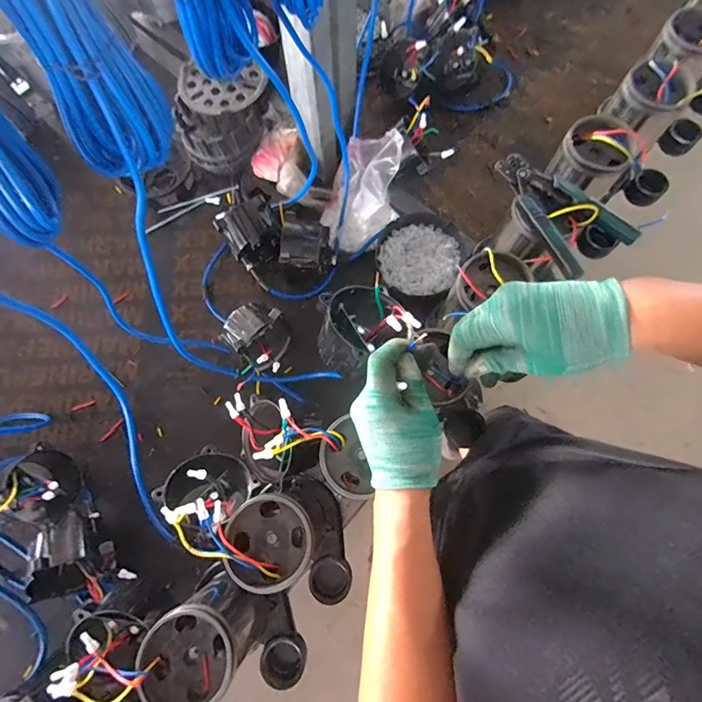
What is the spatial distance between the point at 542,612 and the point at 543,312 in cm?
20.3

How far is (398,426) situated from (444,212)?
1.652 ft

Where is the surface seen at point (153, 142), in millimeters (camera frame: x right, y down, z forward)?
(-165, -174, 336)

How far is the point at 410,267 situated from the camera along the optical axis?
0.669 m

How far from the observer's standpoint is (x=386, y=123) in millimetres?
832

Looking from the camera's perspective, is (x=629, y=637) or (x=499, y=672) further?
(x=499, y=672)

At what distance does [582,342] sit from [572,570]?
0.520ft

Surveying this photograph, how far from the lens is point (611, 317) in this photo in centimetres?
29.5

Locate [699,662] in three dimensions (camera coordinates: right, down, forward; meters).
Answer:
(0.156, 0.139, 0.180)

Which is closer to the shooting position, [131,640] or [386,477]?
[386,477]

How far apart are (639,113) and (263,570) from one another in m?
0.754

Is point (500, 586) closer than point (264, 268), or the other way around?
point (500, 586)

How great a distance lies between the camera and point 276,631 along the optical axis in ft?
1.707

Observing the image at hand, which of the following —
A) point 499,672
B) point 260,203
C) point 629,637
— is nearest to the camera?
point 629,637

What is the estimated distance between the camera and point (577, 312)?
0.298m

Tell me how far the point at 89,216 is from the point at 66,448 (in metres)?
0.410

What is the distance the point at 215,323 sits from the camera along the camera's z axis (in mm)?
664

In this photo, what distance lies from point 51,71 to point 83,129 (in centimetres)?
4.6

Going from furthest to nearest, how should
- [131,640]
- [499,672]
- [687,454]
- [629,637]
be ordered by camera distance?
[687,454] > [131,640] > [499,672] > [629,637]

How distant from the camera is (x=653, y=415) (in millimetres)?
1393

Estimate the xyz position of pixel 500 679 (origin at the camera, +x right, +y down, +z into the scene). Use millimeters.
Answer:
(90, 197, 242)

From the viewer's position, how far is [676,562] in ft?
0.738

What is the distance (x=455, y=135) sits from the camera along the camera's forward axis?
30.42 inches
